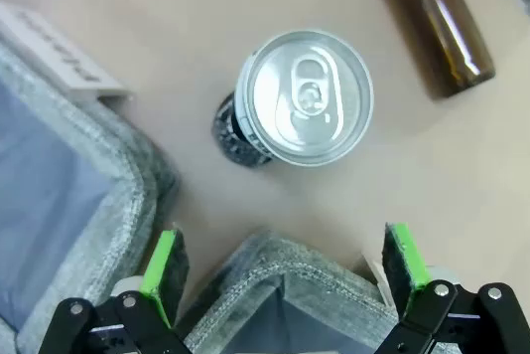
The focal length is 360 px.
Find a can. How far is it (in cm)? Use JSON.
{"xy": [299, 108], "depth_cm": 13.7}
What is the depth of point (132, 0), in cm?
25.9
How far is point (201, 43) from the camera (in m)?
0.263
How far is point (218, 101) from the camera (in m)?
0.259
